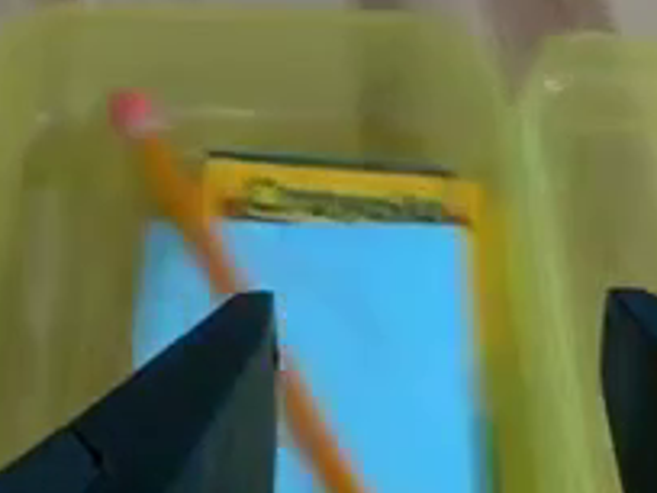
Prompt: Estimate depth: the crayon box seen at (333, 194).
Response: Roughly 266mm.

Prompt: Checking: how far is the orange pencil seen at (326, 459) from my camera right now?
Response: Roughly 230mm.

Prompt: Could you work out the distance between the orange pencil seen at (326, 459) and the crayon box seen at (333, 194)?
Response: Roughly 69mm.

Prompt: What's the distance to the surface at (265, 88) from the camera position?
Response: Roughly 306mm.

Prompt: distance camera the surface at (246, 446)
Response: Roughly 86mm.

